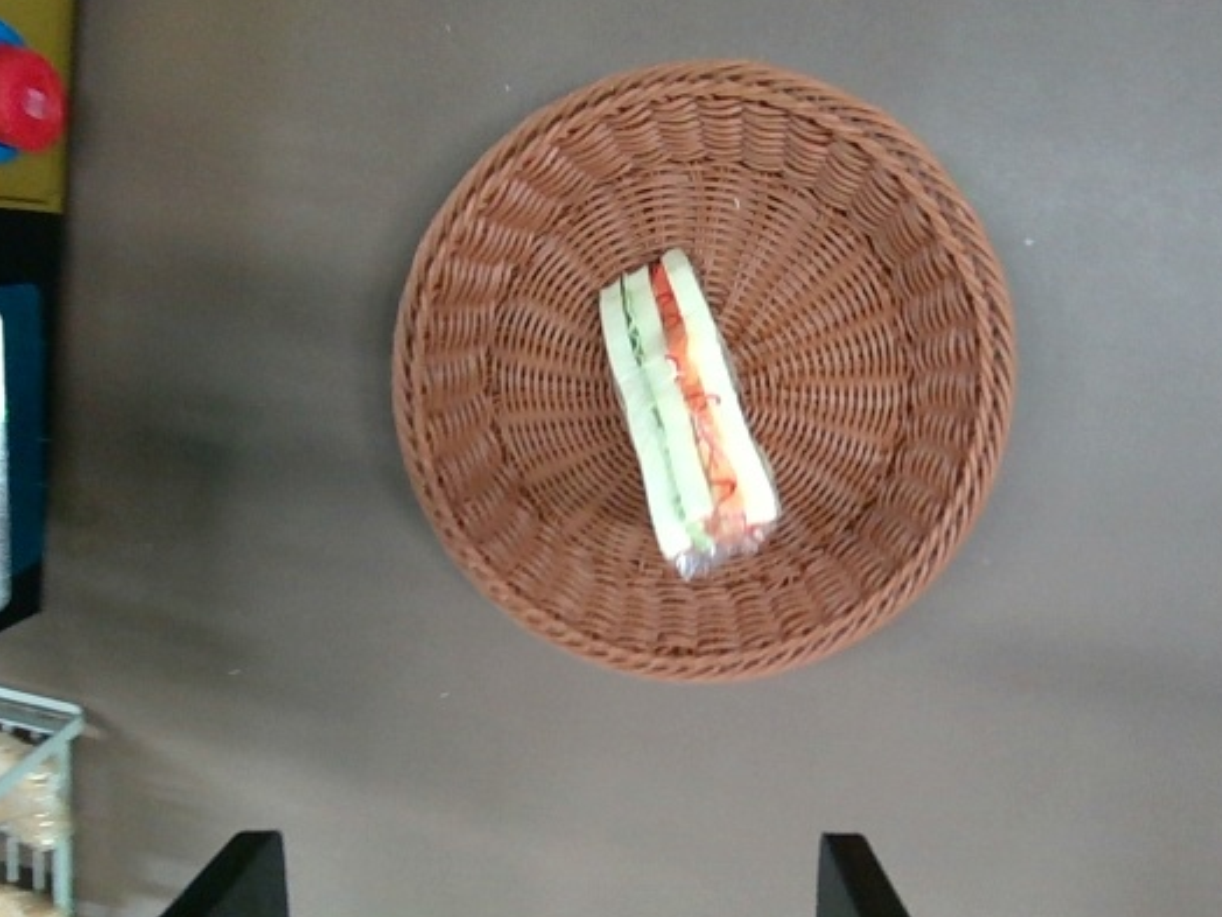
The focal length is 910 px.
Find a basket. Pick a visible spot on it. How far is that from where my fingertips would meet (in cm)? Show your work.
Where the fingertips would meet: at (559, 845), depth ~ 16.3 cm
Basket: at (878, 334), depth ~ 45.2 cm
Ahead = object depth - fingertip depth = 45.2 - 16.3 = 28.9 cm
Right of the fingertips ~ 13.8 cm
Down from the fingertips ~ -16.3 cm
Distance = sqrt(ahead**2 + right**2 + down**2) = sqrt(28.9**2 + 13.8**2 + (-16.3)**2) = 35.9 cm
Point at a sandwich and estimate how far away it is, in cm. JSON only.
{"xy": [686, 416], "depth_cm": 39.6}
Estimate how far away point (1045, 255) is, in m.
0.45
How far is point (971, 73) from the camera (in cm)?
42.2
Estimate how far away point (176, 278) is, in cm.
48.9
